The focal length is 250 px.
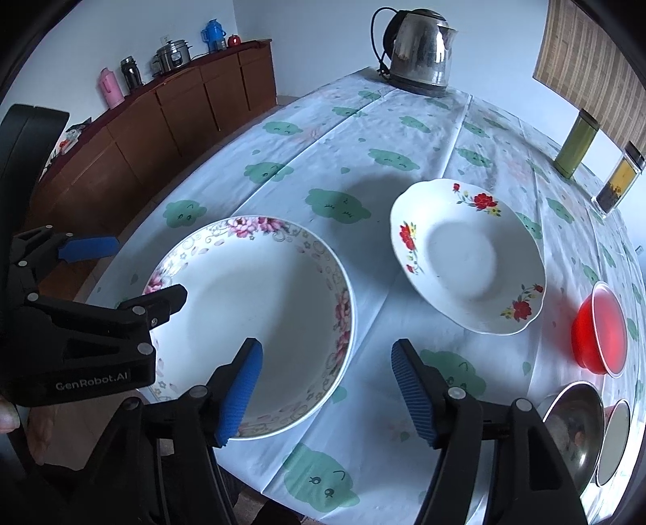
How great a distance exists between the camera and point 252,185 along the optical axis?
278 mm

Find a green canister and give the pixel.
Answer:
[575,145]

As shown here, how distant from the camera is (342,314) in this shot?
0.546ft

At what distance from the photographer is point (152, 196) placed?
145.9cm

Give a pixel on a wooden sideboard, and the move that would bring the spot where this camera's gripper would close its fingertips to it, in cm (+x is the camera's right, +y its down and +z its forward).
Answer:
[161, 117], offset (-114.0, -114.7, 103.6)

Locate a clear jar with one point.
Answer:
(617, 181)

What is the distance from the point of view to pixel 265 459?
145mm

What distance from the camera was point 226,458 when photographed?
0.468 ft

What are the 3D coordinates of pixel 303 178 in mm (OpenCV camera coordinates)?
(-26, -119, 280)

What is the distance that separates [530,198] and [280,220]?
37.7cm

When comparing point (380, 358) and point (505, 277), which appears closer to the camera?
point (380, 358)

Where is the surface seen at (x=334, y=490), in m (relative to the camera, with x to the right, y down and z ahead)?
(0.007, 0.156, 0.132)

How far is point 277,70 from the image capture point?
1.756 meters

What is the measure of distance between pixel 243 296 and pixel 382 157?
0.252 m

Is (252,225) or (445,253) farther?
(445,253)

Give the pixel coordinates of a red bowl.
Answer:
(599,327)

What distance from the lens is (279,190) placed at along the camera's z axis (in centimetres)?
27.0

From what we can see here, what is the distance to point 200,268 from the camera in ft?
0.669

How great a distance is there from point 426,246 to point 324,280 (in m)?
0.112

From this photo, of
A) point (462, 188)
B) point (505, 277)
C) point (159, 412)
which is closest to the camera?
point (159, 412)

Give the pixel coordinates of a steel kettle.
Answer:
(420, 48)

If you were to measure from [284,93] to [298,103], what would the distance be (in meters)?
2.237
